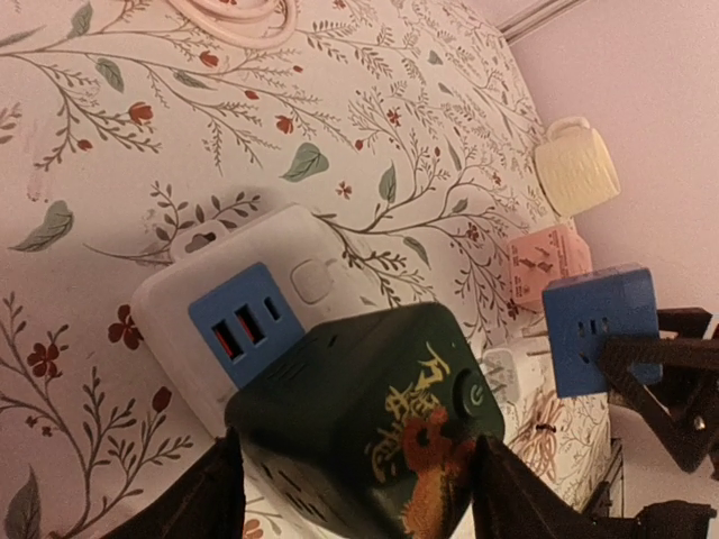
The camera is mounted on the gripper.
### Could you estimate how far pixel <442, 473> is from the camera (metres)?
0.083 m

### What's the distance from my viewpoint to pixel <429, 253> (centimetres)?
24.6 cm

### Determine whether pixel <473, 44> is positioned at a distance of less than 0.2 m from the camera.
no

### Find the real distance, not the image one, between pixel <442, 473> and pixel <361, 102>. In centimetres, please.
22.5 cm

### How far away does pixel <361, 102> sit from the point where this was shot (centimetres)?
24.0 cm

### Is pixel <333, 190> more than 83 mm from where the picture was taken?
yes

